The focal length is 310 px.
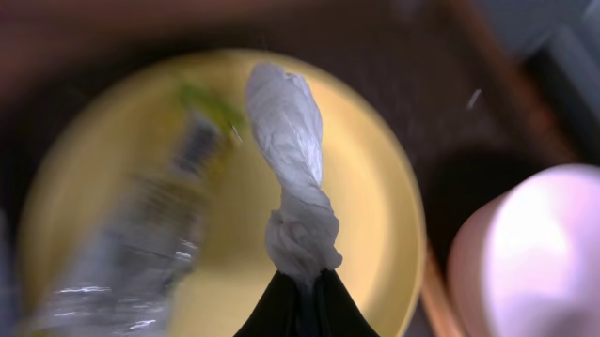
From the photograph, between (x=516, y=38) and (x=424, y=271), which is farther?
(x=516, y=38)

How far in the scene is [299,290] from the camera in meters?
0.07

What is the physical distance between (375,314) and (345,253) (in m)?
0.04

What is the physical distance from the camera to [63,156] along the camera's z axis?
153mm

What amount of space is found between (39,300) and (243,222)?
97 millimetres

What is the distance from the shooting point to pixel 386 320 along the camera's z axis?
0.522 feet

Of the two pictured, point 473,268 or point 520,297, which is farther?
point 520,297

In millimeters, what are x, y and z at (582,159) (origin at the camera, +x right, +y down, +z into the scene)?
(206, -7, 218)

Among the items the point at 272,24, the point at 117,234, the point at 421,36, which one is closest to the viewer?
the point at 117,234

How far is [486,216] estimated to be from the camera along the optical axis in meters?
0.16

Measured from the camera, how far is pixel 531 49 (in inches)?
8.83

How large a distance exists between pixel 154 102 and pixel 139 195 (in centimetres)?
5.4

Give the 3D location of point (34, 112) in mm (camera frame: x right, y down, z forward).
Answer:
(-154, -33, 176)

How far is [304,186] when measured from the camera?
9.4 centimetres

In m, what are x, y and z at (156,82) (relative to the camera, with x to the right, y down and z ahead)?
(-0.080, -0.048, 0.171)

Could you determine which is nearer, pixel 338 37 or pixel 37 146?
pixel 37 146

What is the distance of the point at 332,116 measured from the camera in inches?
7.42

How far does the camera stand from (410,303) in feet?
0.52

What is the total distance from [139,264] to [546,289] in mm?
237

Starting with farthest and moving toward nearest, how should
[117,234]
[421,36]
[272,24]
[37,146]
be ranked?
[421,36], [272,24], [37,146], [117,234]

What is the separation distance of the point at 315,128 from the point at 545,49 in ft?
0.71

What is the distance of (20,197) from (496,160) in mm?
296

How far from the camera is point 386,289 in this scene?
16.9 cm
